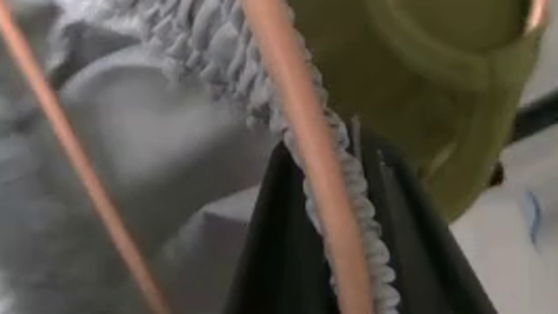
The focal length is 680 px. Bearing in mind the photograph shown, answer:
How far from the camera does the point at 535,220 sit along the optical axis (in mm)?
1595

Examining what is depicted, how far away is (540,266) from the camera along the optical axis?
5.157 ft

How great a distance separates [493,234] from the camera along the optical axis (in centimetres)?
152.9

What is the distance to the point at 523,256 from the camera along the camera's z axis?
1.553 meters

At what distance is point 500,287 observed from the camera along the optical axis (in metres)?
1.480

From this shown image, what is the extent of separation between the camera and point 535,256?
1574 mm
